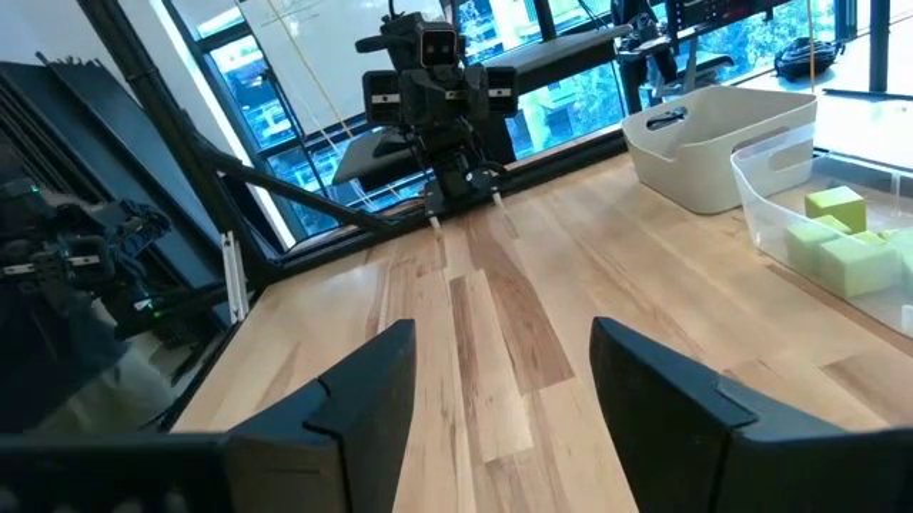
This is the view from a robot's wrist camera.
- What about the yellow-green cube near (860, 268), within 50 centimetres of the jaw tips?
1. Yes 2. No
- 1.
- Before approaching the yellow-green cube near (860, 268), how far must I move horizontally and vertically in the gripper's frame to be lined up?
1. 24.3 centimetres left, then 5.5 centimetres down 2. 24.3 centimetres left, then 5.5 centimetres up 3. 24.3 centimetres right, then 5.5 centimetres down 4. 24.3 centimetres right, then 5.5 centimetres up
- 3.
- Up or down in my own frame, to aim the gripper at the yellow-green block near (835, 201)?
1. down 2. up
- 1.
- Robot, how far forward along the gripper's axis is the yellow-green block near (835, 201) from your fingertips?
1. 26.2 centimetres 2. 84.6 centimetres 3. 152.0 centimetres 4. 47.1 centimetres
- 1.
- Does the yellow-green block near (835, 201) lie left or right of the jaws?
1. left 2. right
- 2.
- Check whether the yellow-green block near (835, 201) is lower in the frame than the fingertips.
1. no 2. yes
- 1.
